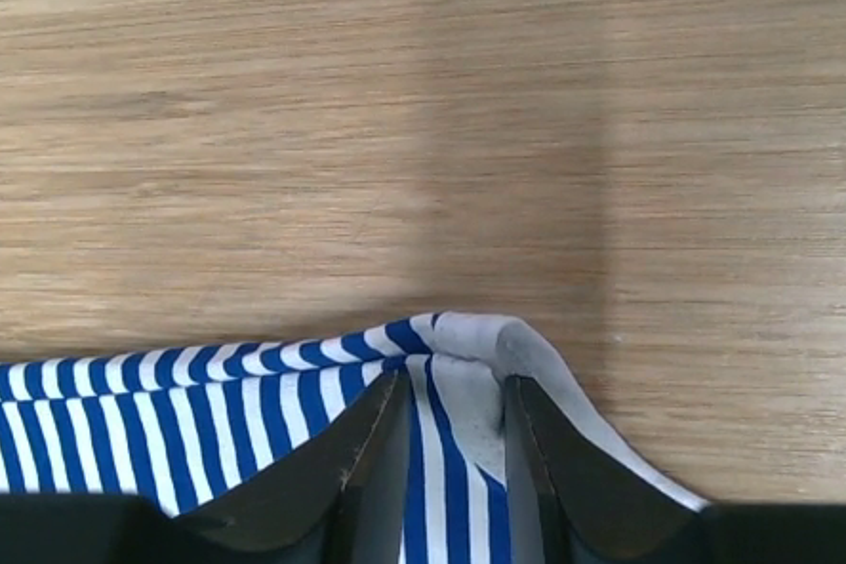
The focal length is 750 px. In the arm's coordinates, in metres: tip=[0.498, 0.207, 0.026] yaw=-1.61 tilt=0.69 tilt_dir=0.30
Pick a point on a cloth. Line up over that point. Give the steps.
Cloth: pixel (172, 425)
Where the gripper would land: (451, 390)
Offset right in the image ≈ -0.065 m
Offset up in the image ≈ -0.015 m
Image right, in the arm's axes = (cos(yaw), sin(yaw)) = (cos(-1.61), sin(-1.61)) = (-0.039, -0.999)
Image up, in the arm's axes = (-sin(yaw), cos(yaw)) = (0.999, -0.039)
Move = offset right * image right + offset up * image up = -0.065 * (-0.039, -0.999) + (-0.015) * (0.999, -0.039) = (-0.012, 0.066) m
New position = tip + move = (0.498, 0.207) + (-0.012, 0.066) = (0.486, 0.273) m
Distance to move = sqrt((-0.012)^2 + 0.066^2) = 0.067 m
Lined up to begin with (within 0.02 m)? 0.067 >= 0.02, so no
